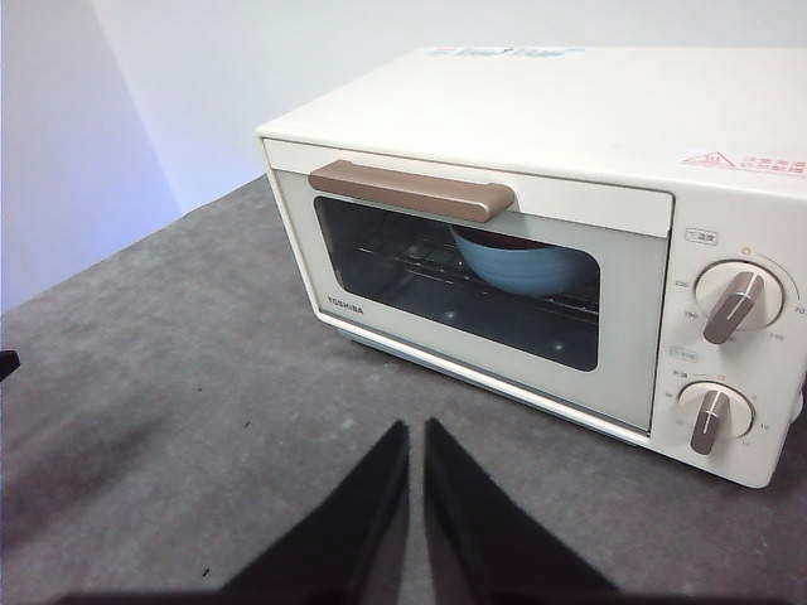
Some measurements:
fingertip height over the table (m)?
0.227

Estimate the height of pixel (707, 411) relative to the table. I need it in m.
0.089

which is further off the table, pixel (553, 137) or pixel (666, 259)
pixel (553, 137)

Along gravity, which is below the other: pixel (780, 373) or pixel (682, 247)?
pixel (780, 373)

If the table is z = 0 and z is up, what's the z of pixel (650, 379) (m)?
0.081

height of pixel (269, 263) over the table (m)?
0.000

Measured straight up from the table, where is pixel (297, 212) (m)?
0.139

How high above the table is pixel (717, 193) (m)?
0.201

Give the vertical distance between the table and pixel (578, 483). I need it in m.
0.000

